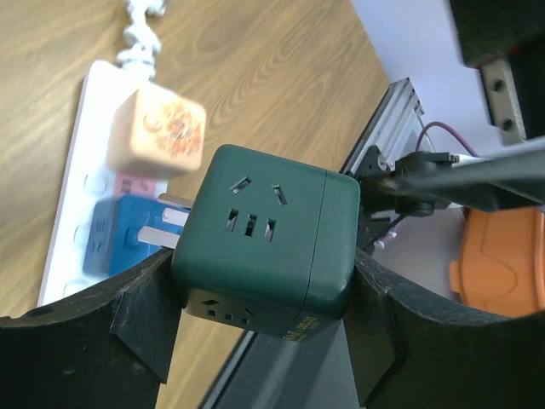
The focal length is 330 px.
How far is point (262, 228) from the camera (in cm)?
10.8
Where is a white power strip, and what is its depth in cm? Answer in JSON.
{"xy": [89, 182], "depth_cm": 25.7}
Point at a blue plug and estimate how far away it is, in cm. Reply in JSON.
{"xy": [116, 250], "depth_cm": 21.1}
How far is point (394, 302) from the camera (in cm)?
7.9
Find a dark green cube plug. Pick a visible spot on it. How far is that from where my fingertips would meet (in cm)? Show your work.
Where the fingertips would meet: pixel (261, 245), depth ~ 14.9 cm
Dark green cube plug: pixel (264, 259), depth ~ 10.3 cm
Ahead = object depth - fingertip depth = 10.3 - 14.9 = -4.6 cm
Right of the fingertips ~ 0.3 cm
Down from the fingertips ~ -0.1 cm
Distance = sqrt(ahead**2 + right**2 + down**2) = sqrt((-4.6)**2 + 0.3**2 + (-0.1)**2) = 4.6 cm
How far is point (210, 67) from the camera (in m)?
0.380
